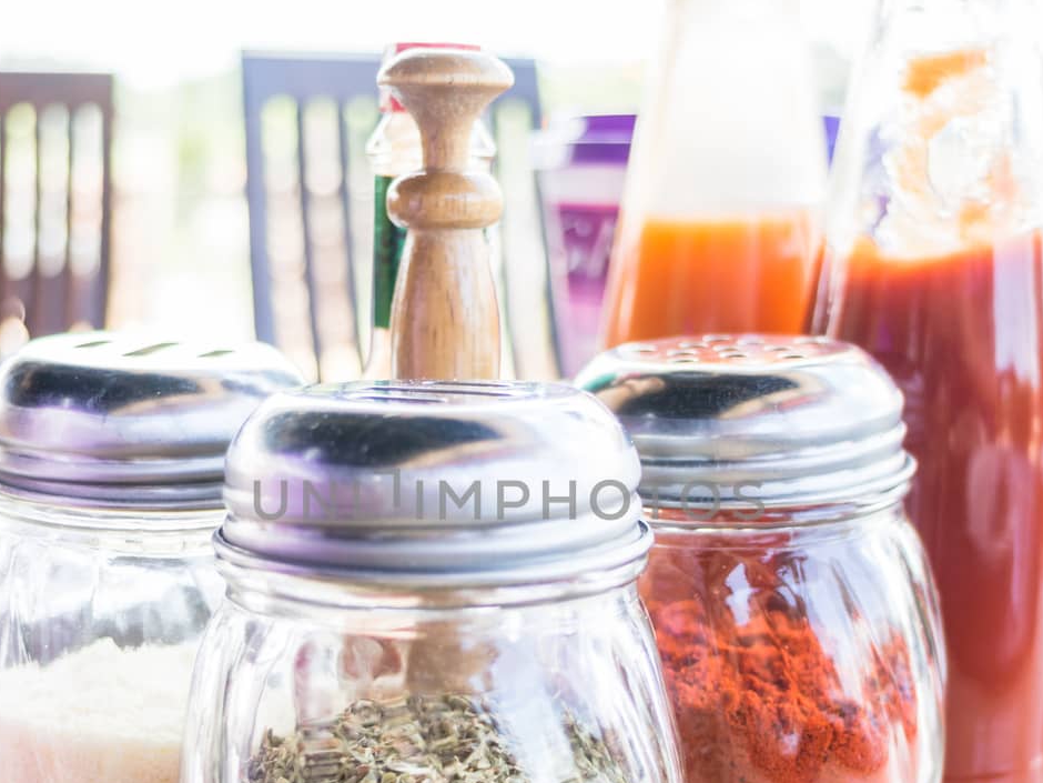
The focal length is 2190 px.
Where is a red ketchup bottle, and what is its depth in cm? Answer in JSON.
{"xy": [965, 295], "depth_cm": 50.1}
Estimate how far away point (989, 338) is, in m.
0.500
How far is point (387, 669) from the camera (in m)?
0.384
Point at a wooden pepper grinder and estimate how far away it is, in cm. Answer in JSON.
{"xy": [445, 221], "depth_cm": 43.3}
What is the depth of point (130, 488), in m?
0.425
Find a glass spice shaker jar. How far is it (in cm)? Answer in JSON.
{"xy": [433, 756], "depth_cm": 38.1}
